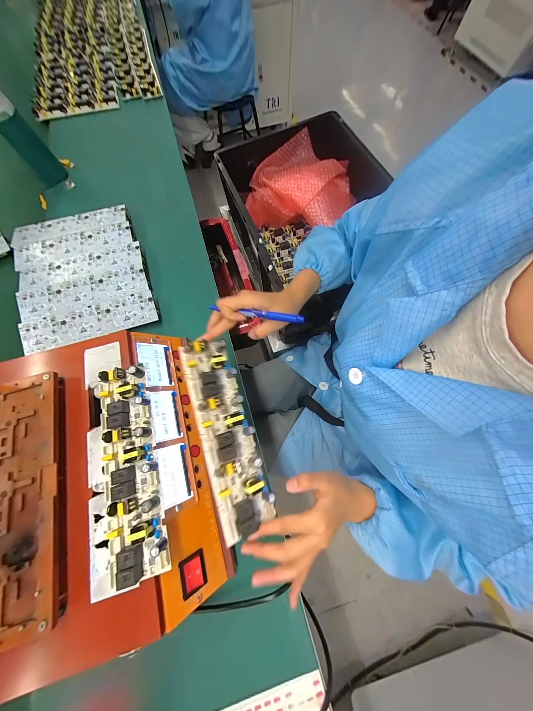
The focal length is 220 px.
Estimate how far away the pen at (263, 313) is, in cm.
29.3
